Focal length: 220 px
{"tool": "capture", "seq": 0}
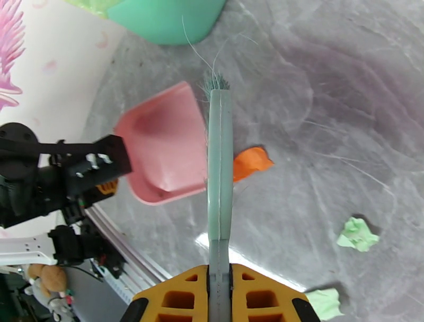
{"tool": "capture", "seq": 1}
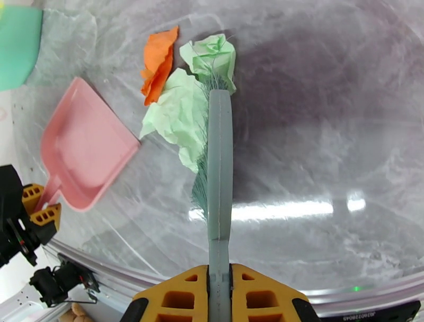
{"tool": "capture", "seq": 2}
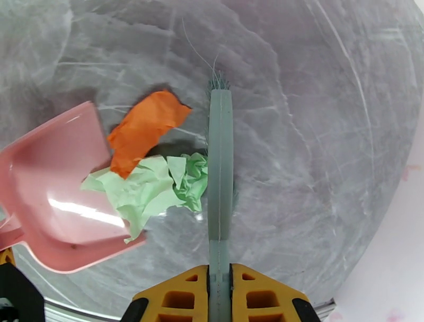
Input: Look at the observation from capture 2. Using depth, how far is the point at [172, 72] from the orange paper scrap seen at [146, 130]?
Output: About 5 centimeters, straight-line.
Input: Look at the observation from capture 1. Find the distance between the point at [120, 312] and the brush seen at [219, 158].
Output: Looks like 53 centimeters.
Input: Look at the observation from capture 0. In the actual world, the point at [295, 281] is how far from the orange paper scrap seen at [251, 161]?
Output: About 19 centimeters, straight-line.
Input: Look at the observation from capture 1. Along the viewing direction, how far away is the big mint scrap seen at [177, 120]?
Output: Somewhere near 19 centimeters.
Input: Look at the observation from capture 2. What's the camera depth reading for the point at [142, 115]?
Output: It's 17 centimeters away.
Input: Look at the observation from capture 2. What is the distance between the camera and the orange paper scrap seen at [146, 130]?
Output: About 18 centimeters from the camera.
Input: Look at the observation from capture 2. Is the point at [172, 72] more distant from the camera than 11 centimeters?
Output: yes
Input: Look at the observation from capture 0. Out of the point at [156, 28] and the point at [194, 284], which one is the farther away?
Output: I'd go with the point at [156, 28].
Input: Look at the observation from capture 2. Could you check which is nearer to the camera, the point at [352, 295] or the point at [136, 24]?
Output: Should be the point at [136, 24].
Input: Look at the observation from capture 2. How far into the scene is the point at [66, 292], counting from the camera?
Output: It's roughly 22 centimeters from the lens.
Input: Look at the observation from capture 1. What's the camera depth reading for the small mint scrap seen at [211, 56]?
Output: Maybe 17 centimeters.
